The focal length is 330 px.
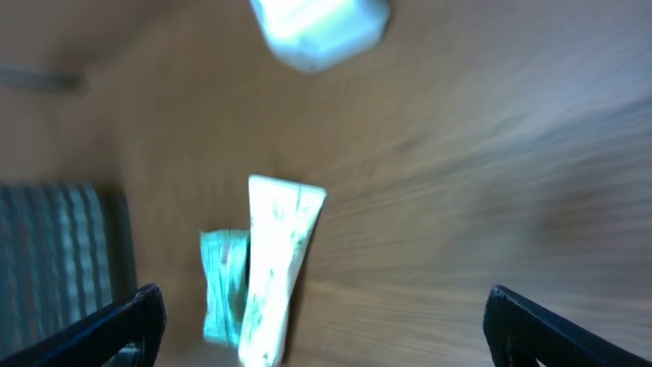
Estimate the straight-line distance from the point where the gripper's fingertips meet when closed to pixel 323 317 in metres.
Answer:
0.254

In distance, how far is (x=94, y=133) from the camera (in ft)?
2.088

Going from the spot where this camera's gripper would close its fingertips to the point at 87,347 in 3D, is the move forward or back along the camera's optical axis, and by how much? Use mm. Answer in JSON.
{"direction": "back", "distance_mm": 30}

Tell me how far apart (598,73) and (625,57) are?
13 mm

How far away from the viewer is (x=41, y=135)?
759 millimetres

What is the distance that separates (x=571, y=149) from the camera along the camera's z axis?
206 mm

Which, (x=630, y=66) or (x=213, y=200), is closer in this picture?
(x=630, y=66)

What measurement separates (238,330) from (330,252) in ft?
0.484

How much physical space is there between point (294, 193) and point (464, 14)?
0.649 ft

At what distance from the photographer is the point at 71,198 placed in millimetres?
508

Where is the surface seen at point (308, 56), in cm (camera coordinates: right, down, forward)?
(-1.4, -11.9, 31.4)

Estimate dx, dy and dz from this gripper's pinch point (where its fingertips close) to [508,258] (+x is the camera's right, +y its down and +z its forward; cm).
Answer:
(13.0, 1.8, 13.4)

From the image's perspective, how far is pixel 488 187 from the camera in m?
0.234

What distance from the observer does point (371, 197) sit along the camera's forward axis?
29.0cm

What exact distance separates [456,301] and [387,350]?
8.1cm

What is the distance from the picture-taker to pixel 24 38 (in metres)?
0.551

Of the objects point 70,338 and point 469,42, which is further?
point 469,42

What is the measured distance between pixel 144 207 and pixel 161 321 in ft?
1.653

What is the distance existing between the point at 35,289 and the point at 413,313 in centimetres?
49.6

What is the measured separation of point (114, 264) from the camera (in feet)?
1.750

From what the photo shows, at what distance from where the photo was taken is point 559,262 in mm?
212

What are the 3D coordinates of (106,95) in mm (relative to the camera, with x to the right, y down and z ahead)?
(-392, -157, 592)

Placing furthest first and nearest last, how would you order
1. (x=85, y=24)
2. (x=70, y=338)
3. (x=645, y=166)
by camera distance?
(x=85, y=24)
(x=645, y=166)
(x=70, y=338)

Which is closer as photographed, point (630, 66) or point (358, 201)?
point (630, 66)

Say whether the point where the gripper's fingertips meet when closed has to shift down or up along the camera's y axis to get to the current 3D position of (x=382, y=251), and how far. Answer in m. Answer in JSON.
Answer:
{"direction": "down", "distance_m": 0.025}

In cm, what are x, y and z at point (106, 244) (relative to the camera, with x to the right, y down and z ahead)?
(-34.7, 9.9, 52.6)

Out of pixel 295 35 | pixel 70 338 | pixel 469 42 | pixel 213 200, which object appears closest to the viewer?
pixel 70 338
